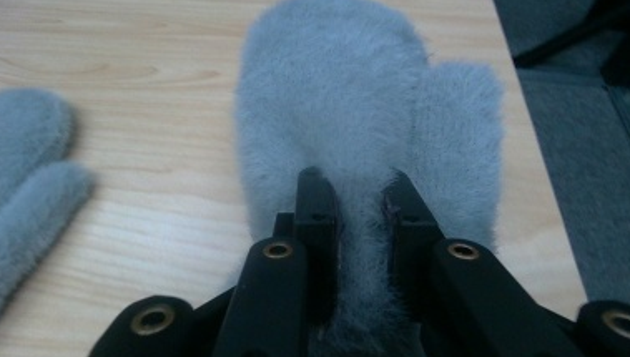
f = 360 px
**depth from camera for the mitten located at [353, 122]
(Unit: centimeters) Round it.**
12 centimeters.

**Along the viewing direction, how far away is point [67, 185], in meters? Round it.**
0.20 meters.

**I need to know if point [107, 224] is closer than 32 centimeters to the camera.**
Yep.

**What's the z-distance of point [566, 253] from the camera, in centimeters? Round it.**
19 centimeters.

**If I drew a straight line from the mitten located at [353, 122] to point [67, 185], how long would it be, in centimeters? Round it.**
17 centimeters.

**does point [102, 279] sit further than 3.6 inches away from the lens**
Yep.

